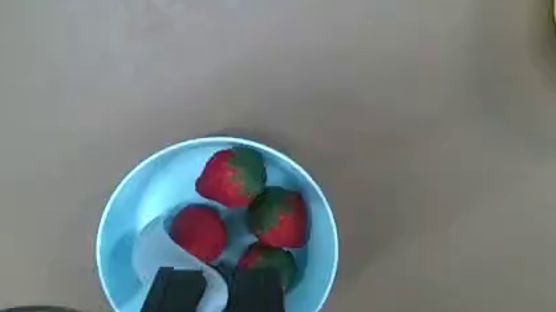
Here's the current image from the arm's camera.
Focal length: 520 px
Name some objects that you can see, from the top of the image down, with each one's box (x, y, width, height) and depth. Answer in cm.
1. red strawberry: [195, 146, 72, 61], 25.9 cm
2. red strawberry: [247, 187, 61, 61], 26.4 cm
3. red strawberry: [170, 204, 57, 59], 27.3 cm
4. red strawberry: [238, 243, 59, 48], 27.5 cm

